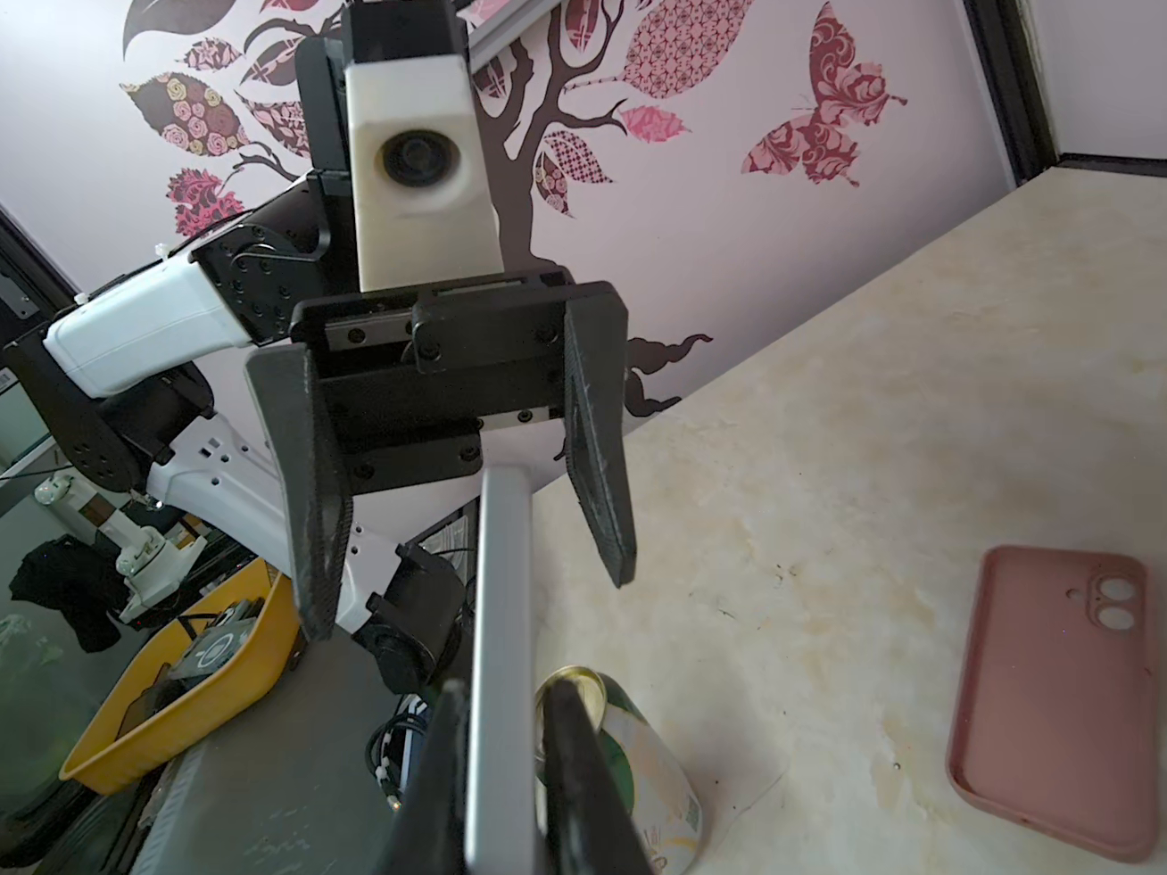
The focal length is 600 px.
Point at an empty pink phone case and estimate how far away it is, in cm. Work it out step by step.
Position in the image: (1058, 701)
Edge pixels: (1049, 834), (1077, 551)
Size in pixels = sqrt((1077 - 1049)**2 + (834 - 551)**2) = 284 px
Physical size ~ 15.4 cm
Depth = focal length * physical size / size in pixels = 600 * 15.4 / 284 = 32.5 cm
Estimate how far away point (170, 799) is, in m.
0.726
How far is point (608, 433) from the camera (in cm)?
17.3
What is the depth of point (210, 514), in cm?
45.7
